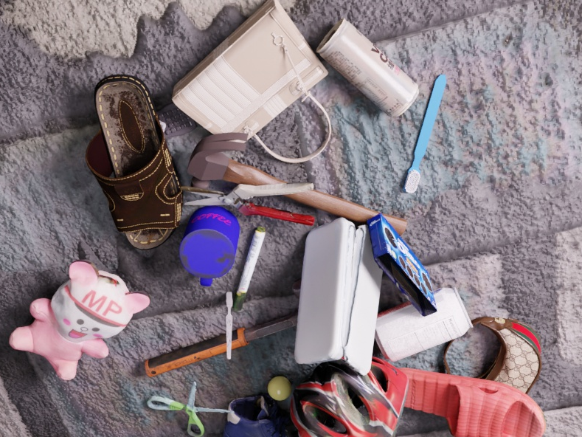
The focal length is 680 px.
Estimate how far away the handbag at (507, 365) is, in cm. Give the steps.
Edge pixels: (446, 343), (541, 367)
Real span across the line of sight ~ 15.5 cm
Span in pixels = sqrt((541 - 446)**2 + (367 - 343)**2) = 98 px
Depth = focal length * real span / span in pixels = 680 * 15.5 / 98 = 107.6 cm
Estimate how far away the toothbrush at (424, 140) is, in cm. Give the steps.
Edge pixels: (441, 74), (409, 193)
Real span across the line of sight ~ 16.8 cm
Span in pixels = sqrt((441 - 409)**2 + (193 - 74)**2) = 123 px
Depth = focal length * real span / span in pixels = 680 * 16.8 / 123 = 92.9 cm
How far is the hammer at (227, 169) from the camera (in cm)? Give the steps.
Edge pixels: (189, 161), (404, 219)
Real span across the line of sight ~ 31.5 cm
Span in pixels = sqrt((404 - 189)**2 + (219 - 161)**2) = 223 px
Depth = focal length * real span / span in pixels = 680 * 31.5 / 223 = 96.1 cm
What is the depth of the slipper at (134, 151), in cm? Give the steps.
Edge pixels: (102, 79), (158, 245)
Real span across the line of sight ~ 24.4 cm
Span in pixels = sqrt((158 - 102)**2 + (245 - 79)**2) = 175 px
Depth = focal length * real span / span in pixels = 680 * 24.4 / 175 = 94.8 cm
